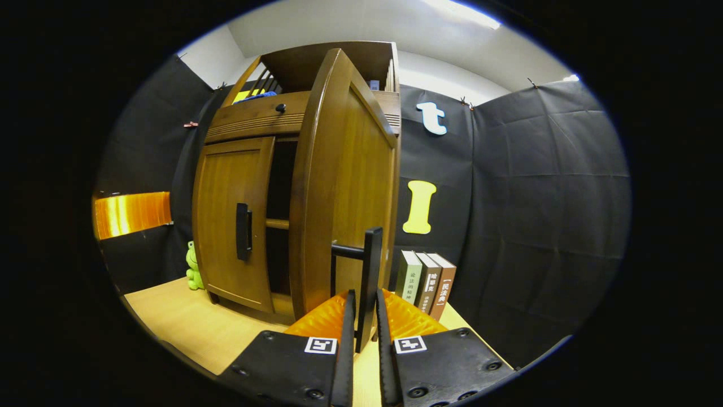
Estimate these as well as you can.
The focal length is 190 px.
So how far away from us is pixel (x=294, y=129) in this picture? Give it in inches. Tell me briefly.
Estimated at 9.3in.

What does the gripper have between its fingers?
A black door handle

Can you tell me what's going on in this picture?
A two-fingered gripper is at the black handle of an open door on a brown wooden cabinet, with books, a green toy and black curtains around it.

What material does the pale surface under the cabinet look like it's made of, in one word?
Wood

